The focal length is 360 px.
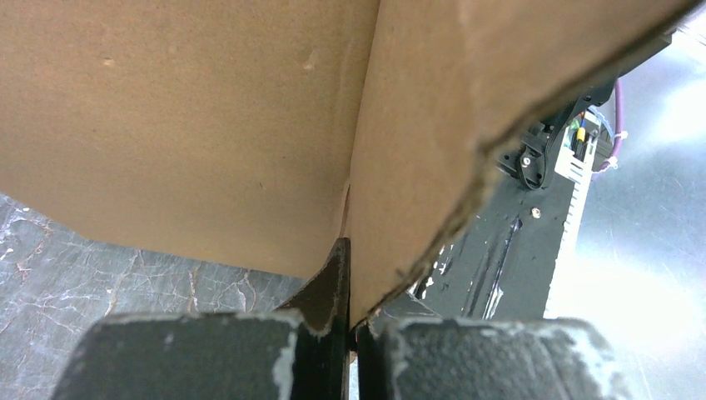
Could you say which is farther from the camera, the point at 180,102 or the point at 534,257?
the point at 534,257

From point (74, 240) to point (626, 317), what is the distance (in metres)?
0.492

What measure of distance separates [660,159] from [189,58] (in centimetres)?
52.9

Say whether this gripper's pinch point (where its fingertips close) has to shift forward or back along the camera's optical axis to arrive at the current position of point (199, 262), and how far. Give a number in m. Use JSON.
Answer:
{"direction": "forward", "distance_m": 0.134}

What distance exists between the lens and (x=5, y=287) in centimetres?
25.0

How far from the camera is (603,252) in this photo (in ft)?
1.215

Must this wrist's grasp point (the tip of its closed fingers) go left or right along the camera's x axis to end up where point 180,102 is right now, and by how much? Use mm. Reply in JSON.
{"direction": "left", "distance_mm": 67}

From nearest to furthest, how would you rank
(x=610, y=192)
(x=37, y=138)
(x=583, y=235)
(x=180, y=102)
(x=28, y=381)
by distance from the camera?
(x=180, y=102) < (x=37, y=138) < (x=28, y=381) < (x=583, y=235) < (x=610, y=192)

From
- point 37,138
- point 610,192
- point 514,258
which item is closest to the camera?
point 37,138

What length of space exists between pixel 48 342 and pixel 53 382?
0.026m

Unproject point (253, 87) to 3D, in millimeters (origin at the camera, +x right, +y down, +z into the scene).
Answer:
(-38, -41, 129)

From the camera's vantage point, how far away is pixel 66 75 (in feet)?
0.440

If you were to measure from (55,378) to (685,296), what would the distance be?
56.2 centimetres

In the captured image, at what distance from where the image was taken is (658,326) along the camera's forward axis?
35.3cm

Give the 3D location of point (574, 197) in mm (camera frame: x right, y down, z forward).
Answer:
(233, -4, 386)

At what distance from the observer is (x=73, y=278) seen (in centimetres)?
26.1

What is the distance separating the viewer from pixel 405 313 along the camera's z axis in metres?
0.076

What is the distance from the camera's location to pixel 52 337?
0.247m

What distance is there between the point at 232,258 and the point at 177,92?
0.162m

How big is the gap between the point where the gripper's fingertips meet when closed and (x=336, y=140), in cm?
4.4

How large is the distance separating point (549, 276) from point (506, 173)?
4.33 inches

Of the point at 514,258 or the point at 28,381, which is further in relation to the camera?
the point at 514,258

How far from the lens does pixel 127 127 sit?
153mm

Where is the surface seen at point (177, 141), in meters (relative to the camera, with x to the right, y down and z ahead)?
(-0.079, -0.026, 0.156)

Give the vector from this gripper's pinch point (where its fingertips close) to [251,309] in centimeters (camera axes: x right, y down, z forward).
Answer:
(-8.2, 6.6, 13.1)

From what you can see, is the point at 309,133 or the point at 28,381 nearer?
the point at 309,133

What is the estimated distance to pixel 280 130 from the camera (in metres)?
0.142
